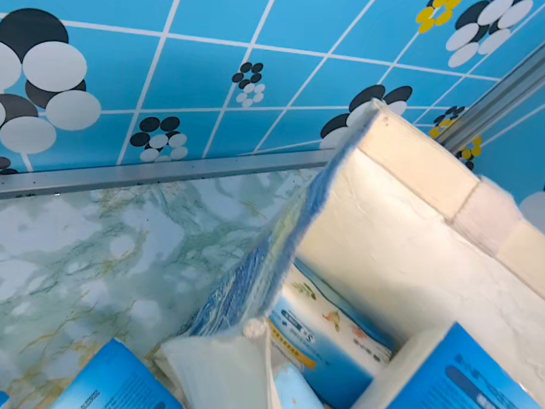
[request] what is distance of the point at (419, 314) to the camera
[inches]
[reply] Looks like 11.9 inches.
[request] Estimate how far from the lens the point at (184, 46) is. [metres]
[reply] About 0.384 metres from the camera.
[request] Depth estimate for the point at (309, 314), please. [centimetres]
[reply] I'd estimate 30.9 centimetres.
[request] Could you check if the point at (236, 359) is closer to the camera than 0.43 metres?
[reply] yes
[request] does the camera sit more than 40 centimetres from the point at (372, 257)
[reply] no
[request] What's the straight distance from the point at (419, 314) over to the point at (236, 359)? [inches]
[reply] Best guess: 6.4 inches.
